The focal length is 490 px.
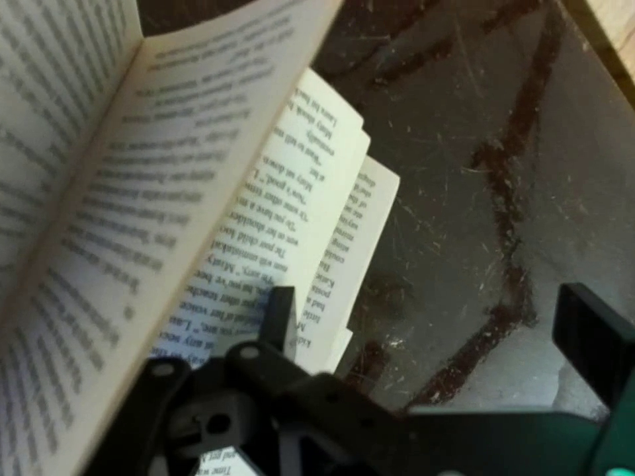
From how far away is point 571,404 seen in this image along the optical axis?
307 mm

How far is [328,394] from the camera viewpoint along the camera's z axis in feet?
0.301

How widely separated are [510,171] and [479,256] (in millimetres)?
53

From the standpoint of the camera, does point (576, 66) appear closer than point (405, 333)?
No

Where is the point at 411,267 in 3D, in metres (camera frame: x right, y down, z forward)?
(0.048, 0.015, 0.248)

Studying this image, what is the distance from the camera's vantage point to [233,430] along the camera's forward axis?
11.6cm

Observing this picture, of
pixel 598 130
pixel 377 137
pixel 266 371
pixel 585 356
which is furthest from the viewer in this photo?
pixel 598 130

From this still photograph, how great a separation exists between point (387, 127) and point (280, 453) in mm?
175

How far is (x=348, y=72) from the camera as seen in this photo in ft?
0.747

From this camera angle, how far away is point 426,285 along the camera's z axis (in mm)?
253

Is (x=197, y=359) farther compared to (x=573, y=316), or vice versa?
(x=197, y=359)

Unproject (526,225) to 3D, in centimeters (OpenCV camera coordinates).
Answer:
(12.4, -0.8, 28.3)

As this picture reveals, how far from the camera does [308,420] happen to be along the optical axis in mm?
86

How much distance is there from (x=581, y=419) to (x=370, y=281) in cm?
14.8

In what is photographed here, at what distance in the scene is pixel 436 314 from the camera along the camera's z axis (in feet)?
0.842

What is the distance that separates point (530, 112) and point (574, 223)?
0.257 ft

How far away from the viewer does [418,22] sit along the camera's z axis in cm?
24.4

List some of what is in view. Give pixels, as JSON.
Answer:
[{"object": "book", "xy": [129, 211]}]
